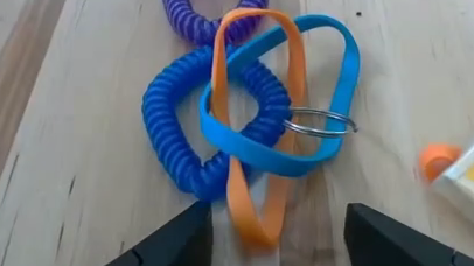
Quick one: is the purple coil near (196, 28) leftward of the tool tip? Yes or no?
yes
In order to align with the blue coil near (199, 177), should the arm translate left or right?
Left!
how far till the fingertips are even with the purple coil near (196, 28)
Give it in meters.
Around 0.050 meters forward.
